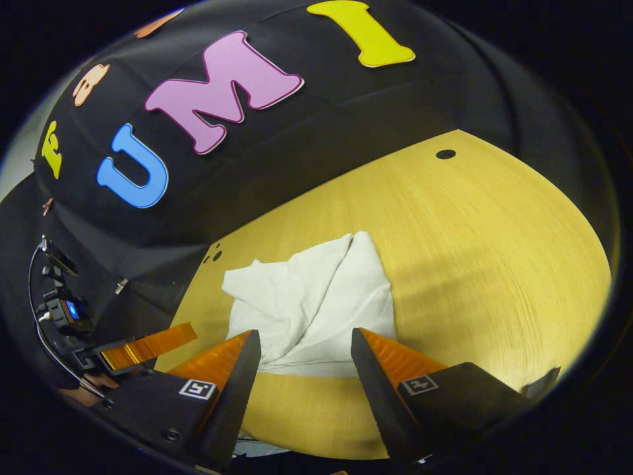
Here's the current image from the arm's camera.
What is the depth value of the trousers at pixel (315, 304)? 30.4cm.
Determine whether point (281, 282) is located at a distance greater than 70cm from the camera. No.
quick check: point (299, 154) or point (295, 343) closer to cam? Point (295, 343).
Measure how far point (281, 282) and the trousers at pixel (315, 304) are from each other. 9.4cm.
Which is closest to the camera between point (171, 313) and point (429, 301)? Point (429, 301).
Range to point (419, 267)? 27.6cm.
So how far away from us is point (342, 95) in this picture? 40.8cm.
